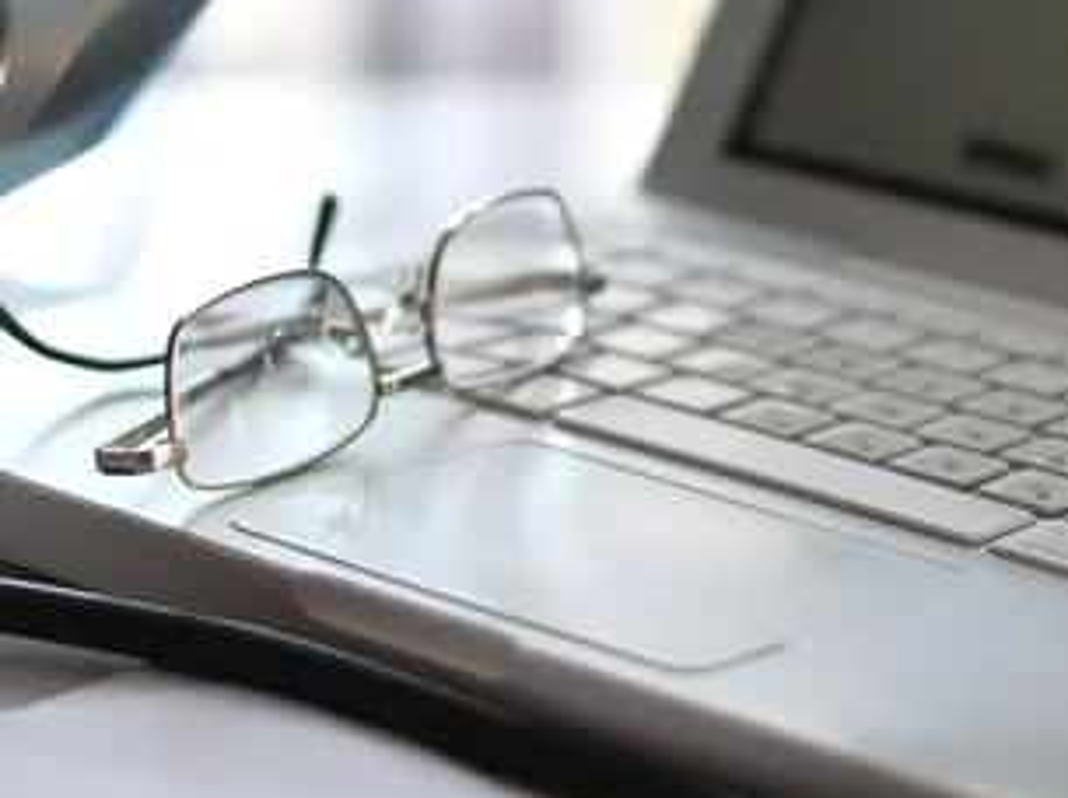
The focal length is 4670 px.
A gripper closing on the eyeglass lens near (x=271, y=379) needs an opening of about 4 centimeters.
The keyboard key near (x=796, y=470) sits 80 centimeters from the camera.
A straight line from the eyeglass lens near (x=271, y=379) to the eyeglasses near (x=358, y=355) would be 2 centimeters long.
